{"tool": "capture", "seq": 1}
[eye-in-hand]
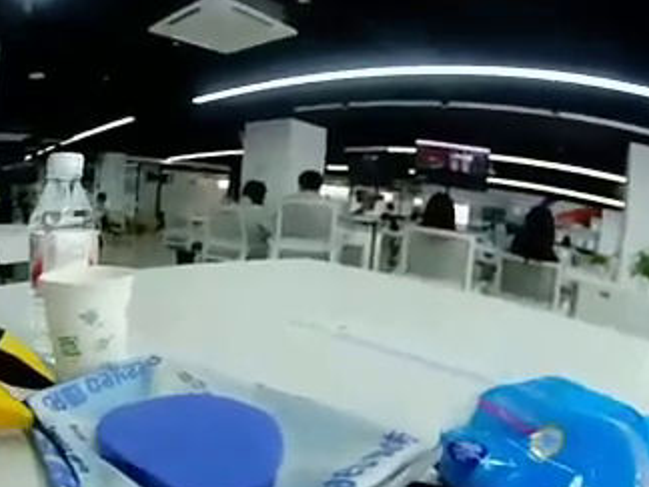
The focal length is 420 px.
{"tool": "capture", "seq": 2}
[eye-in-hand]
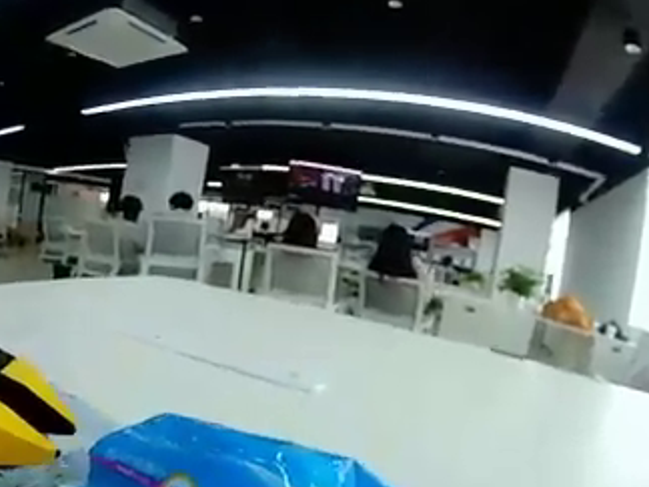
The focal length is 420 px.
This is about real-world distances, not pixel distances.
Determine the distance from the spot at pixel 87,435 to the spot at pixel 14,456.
0.3 ft
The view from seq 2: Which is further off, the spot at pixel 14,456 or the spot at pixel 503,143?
the spot at pixel 503,143
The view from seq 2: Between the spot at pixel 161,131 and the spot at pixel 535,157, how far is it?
15.3 ft
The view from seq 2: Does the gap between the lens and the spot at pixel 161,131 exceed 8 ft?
yes
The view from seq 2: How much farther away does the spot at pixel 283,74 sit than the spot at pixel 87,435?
12.7 ft
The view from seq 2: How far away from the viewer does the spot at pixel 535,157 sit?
15.3 ft
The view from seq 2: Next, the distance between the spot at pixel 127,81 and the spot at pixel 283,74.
5.7 ft
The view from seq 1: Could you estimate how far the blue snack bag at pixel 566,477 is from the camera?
0.5 ft
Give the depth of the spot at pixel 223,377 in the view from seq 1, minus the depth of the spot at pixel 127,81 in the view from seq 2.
-12.9 ft
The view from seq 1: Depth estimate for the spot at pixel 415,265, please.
8.5 ft
